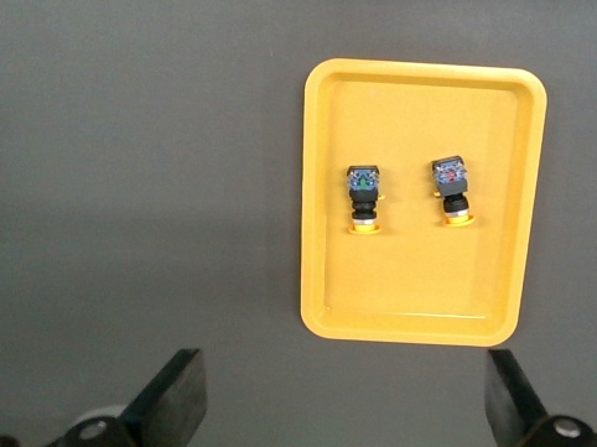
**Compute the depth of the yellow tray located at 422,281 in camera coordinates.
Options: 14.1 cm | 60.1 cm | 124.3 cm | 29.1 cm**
60.1 cm

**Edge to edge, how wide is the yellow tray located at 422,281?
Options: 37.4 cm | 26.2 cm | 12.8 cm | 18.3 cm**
26.2 cm

